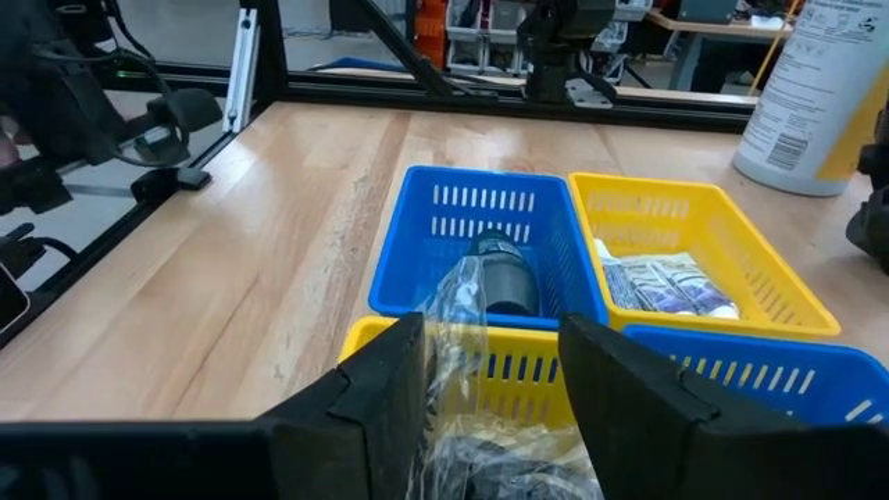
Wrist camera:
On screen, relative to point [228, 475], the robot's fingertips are higher.
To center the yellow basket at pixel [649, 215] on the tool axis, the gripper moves 0.141 metres to the right and 0.037 metres down.
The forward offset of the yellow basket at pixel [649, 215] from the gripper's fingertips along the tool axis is 0.229 metres.
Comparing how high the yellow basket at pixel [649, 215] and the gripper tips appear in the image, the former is higher.
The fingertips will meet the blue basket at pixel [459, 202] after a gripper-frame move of 0.002 metres to the left, 0.027 metres down and 0.229 metres forward.
